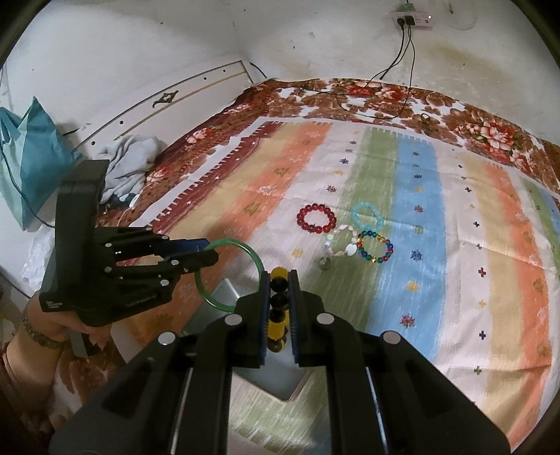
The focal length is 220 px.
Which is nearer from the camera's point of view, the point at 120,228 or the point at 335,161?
the point at 120,228

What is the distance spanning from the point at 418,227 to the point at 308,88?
0.900 metres

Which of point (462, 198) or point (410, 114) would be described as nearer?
point (462, 198)

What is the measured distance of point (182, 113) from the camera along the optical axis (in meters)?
0.825

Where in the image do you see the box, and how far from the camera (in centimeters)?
[277,382], 21.4 centimeters

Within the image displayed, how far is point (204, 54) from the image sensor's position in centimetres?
82.5

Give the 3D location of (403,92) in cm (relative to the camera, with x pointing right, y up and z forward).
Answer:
(56.7, 61.8, 72.4)

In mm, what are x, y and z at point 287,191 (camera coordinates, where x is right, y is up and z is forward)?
(17, 74, 458)

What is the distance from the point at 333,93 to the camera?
0.832 meters

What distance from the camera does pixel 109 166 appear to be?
1.644ft

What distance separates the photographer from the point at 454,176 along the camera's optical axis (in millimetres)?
406

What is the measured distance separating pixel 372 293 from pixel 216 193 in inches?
15.93

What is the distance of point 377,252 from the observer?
1.054 ft

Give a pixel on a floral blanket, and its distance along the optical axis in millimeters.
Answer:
(385, 95), 764 millimeters

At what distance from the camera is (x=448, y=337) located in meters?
0.198

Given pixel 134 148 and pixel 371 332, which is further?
pixel 134 148

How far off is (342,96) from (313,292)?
0.881 metres

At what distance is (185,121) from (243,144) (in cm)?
42.9

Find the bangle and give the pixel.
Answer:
(256,257)

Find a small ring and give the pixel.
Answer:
(326, 263)

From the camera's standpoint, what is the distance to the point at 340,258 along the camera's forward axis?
0.329 m
